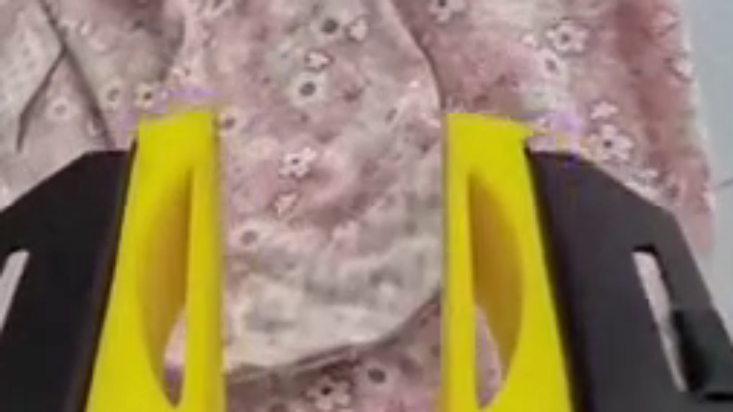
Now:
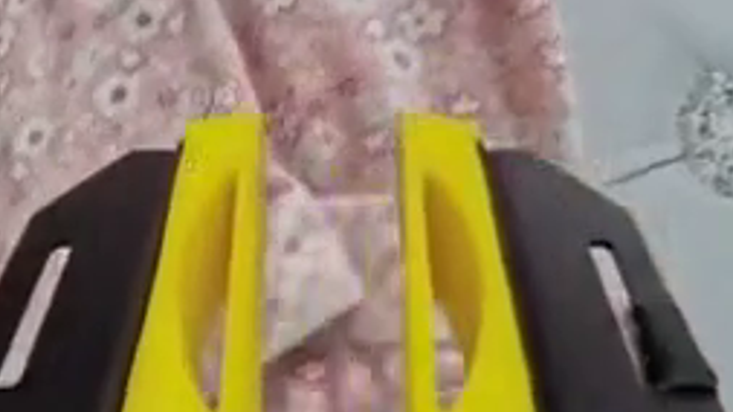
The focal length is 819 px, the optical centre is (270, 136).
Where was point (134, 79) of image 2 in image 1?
[322, 77]
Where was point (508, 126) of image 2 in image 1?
[638, 127]
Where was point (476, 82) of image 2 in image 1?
[615, 89]
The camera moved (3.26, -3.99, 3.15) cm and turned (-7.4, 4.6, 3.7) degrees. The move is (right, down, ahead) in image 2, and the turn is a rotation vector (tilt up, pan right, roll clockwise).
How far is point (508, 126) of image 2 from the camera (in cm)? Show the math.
Same point in image 1: (638, 127)
Lens distortion: too large to triangulate
Depth: about 22.7 cm
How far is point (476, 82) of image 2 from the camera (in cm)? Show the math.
Same point in image 1: (615, 89)
Lens distortion: too large to triangulate
Depth: about 22.7 cm
